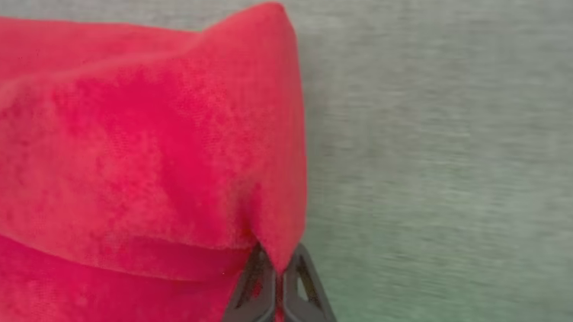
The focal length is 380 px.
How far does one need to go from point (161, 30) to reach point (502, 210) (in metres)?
0.14

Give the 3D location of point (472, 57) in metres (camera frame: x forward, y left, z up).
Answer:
(0.133, -0.064, 0.035)

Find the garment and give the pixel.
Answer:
[54, 163]

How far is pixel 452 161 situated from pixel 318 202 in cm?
4.6

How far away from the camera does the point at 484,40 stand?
13.5cm

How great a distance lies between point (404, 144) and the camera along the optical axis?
129mm

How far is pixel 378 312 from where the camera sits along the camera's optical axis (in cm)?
11.8

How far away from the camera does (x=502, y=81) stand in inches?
5.13

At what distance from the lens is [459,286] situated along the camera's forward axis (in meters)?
0.12

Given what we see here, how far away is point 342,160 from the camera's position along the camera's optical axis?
130mm

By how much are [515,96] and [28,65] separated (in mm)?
176

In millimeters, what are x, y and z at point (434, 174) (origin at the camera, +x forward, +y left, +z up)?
(125, -49, -5)

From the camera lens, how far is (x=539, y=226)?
118 millimetres

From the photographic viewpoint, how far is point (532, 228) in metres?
0.12

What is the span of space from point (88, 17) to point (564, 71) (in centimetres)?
17.8
